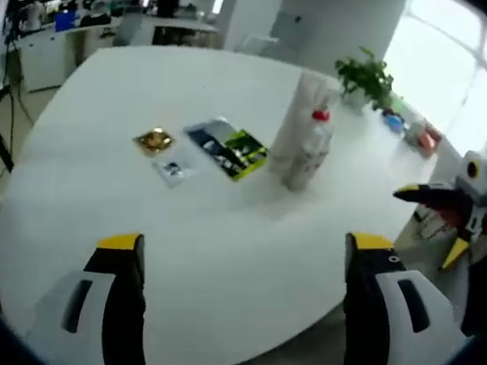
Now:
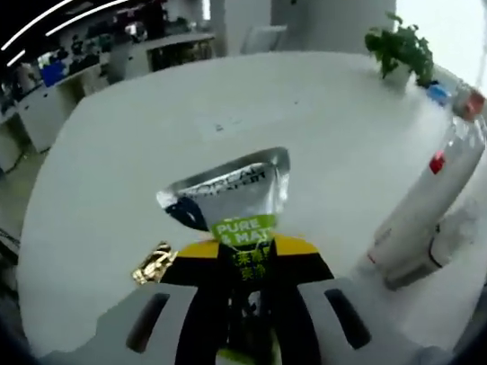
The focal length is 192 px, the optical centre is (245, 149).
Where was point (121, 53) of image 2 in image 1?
[133, 22]
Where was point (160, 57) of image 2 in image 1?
[161, 36]
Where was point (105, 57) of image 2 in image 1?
[117, 21]
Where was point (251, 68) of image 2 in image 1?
[237, 63]
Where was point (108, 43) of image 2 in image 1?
[120, 8]
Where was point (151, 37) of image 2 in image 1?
[160, 14]
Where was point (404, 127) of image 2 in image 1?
[338, 126]
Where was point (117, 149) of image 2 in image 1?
[134, 84]
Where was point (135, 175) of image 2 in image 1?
[146, 98]
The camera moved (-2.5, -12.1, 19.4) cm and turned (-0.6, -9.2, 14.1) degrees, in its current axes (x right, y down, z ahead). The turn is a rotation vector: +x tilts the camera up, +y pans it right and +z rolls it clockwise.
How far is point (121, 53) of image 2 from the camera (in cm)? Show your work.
Same point in image 1: (133, 22)
Lens distortion: too large to triangulate
Depth by eye ≈ 135.1 cm
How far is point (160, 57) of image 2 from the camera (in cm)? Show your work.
Same point in image 1: (161, 36)
Lens distortion: too large to triangulate
Depth by eye ≈ 273.0 cm
